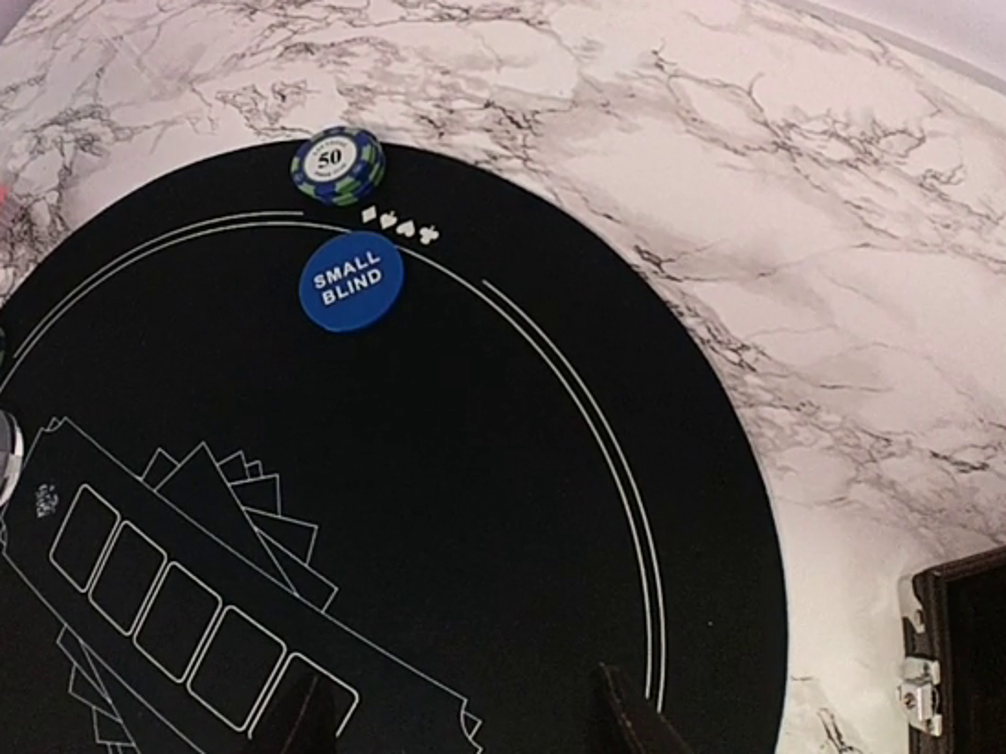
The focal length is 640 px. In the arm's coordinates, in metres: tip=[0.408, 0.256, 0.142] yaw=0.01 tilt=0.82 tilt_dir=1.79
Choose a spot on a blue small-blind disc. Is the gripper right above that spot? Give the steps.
Blue small-blind disc: at (353, 277)
Spot straight below the gripper: (535, 645)
Gap right in the picture ≈ -0.072 m
Gap up in the picture ≈ 0.153 m
Picture right, in the arm's axes = (cos(yaw), sin(yaw)) = (cos(0.01), sin(0.01)) = (1.000, 0.010)
Picture up, in the arm's axes = (-sin(yaw), cos(yaw)) = (-0.010, 1.000)
Move = gap right × picture right + gap up × picture up = -0.072 × (1.000, 0.010) + 0.153 × (-0.010, 1.000) = (-0.074, 0.152) m
New position = tip + move = (0.408, 0.256) + (-0.074, 0.152) = (0.334, 0.408) m
Length of the move = √((-0.074)² + 0.152²) = 0.169 m
Lined up (within 0.02 m)? 0.169 ≥ 0.02, so no
